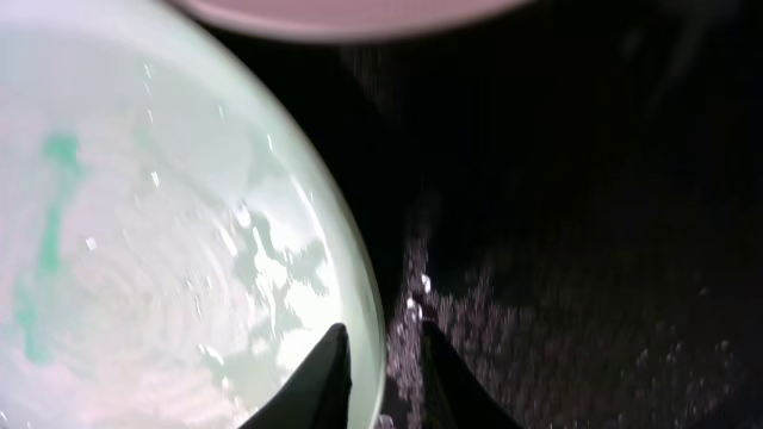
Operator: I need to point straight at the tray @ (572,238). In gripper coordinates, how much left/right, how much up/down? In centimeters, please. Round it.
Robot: It's 5 cm to the right and 2 cm up in the gripper's frame.
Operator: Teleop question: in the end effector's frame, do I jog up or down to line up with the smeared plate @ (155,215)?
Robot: It's up.
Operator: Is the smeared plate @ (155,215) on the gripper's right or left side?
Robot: I'd say left.
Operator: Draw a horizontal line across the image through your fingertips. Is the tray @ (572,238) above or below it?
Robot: In the image, the tray @ (572,238) is above the fingertips.
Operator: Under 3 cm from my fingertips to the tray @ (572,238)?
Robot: No.
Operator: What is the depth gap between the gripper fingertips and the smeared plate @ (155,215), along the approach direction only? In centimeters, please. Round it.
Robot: 3 cm in the pointing direction.
